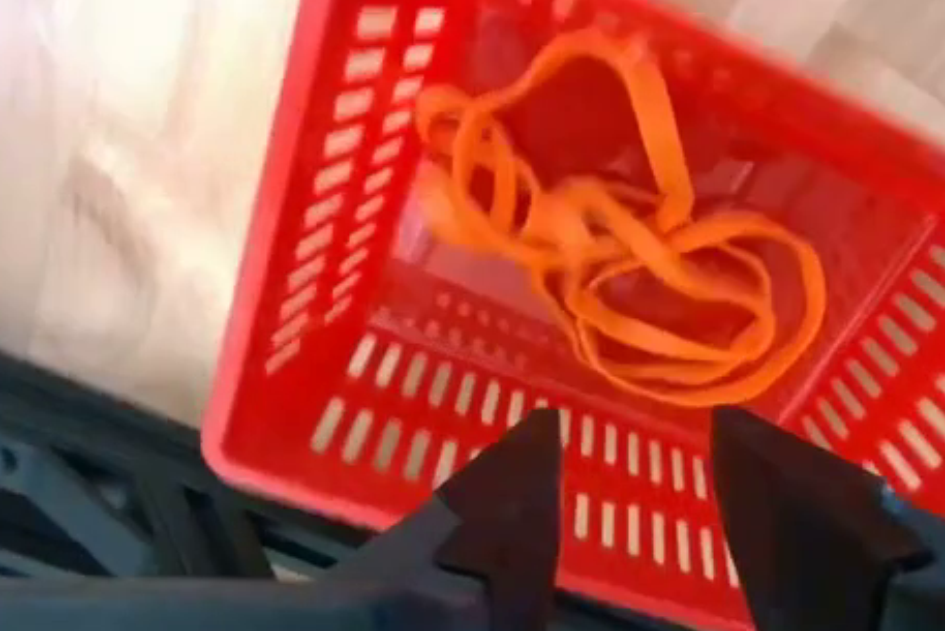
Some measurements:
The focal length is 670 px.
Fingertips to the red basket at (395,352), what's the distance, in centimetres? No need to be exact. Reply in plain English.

About 9 centimeters from the red basket at (395,352).

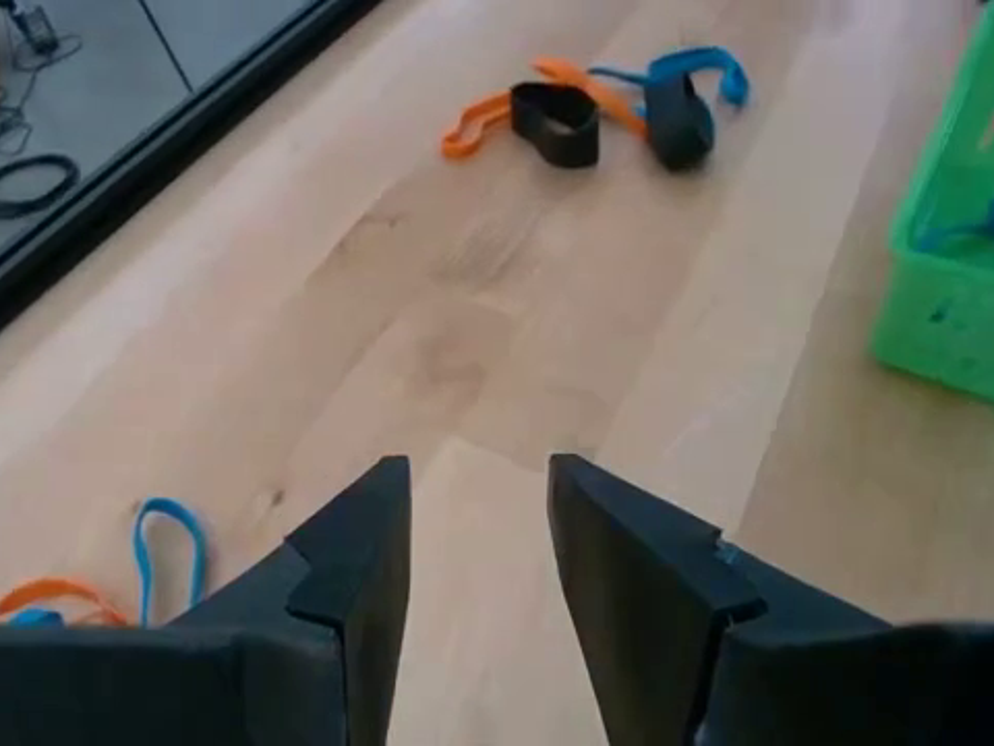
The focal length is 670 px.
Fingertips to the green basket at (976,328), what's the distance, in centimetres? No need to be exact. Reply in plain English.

About 17 centimeters from the green basket at (976,328).

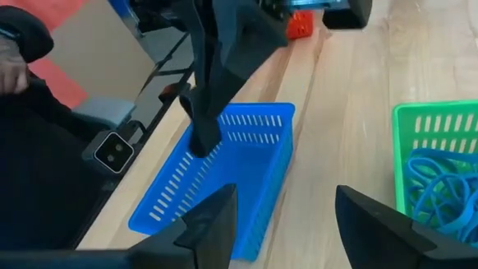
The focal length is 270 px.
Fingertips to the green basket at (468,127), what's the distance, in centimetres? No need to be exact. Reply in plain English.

About 19 centimeters from the green basket at (468,127).

